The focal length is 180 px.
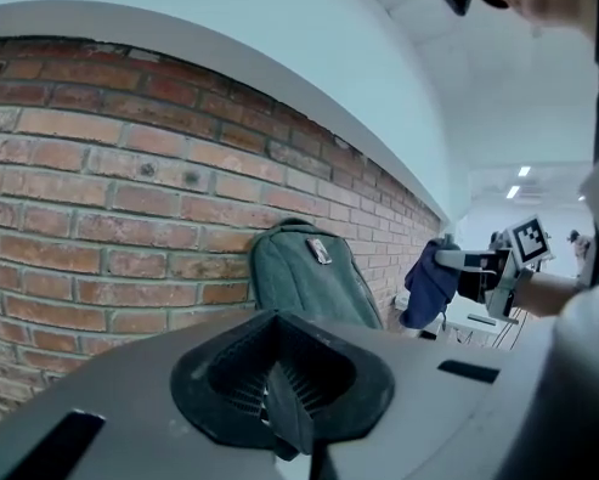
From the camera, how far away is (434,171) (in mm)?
1015

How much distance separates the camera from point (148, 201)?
0.841 feet

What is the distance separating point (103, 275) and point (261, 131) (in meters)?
0.452

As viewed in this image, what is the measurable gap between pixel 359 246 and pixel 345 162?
1.048ft

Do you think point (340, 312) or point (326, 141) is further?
point (326, 141)

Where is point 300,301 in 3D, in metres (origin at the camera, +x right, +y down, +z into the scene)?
(0.003, 0.100, 0.293)

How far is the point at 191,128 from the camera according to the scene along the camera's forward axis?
0.284m

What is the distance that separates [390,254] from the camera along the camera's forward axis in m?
0.938

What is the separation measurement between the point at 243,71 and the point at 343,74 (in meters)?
0.247

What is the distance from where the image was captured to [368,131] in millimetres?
459

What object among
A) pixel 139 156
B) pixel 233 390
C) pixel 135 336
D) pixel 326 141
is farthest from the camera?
pixel 326 141

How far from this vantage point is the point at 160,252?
0.923ft

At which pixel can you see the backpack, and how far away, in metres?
(312,276), 0.344 metres

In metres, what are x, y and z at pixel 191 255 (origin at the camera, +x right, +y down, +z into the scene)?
(-0.210, 0.035, 0.321)

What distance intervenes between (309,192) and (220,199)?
25.7 cm

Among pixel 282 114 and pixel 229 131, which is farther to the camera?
pixel 282 114

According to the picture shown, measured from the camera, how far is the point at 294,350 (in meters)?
0.094

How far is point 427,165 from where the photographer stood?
0.871 meters
